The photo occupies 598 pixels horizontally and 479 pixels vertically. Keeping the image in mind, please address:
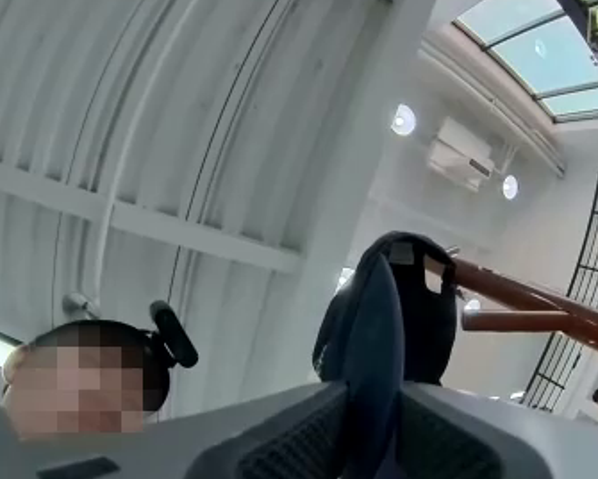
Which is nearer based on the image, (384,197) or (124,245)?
(124,245)

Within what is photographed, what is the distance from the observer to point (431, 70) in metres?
4.124

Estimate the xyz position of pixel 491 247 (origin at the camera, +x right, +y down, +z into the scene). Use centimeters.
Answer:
(476.7, 15.9, 561.7)

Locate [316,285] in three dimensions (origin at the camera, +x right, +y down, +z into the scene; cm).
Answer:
(9.7, 25.9, 152.5)

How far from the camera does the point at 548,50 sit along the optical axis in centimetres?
277.5

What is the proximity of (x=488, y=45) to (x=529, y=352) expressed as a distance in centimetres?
701.1

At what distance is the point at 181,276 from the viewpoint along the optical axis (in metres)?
1.627

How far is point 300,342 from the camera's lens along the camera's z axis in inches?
61.38

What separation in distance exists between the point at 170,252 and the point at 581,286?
733.2 centimetres

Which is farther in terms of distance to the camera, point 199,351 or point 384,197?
point 384,197

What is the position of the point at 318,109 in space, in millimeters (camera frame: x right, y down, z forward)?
(99, -807, 1611)

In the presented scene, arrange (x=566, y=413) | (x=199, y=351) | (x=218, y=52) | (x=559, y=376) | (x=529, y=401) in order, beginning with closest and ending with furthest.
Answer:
1. (x=218, y=52)
2. (x=199, y=351)
3. (x=566, y=413)
4. (x=559, y=376)
5. (x=529, y=401)

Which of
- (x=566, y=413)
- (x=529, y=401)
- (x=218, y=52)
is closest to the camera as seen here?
(x=218, y=52)

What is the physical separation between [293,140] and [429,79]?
13.965ft

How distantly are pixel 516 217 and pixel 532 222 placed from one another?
0.449m

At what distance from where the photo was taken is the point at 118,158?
4.521 feet

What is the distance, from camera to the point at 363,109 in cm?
140.9

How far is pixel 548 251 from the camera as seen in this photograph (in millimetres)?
4751

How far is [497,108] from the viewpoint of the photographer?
13.552 ft

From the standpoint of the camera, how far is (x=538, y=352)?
4570 mm

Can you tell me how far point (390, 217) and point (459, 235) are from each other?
74.13 inches

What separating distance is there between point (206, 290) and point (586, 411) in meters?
7.014

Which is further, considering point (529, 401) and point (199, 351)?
point (529, 401)
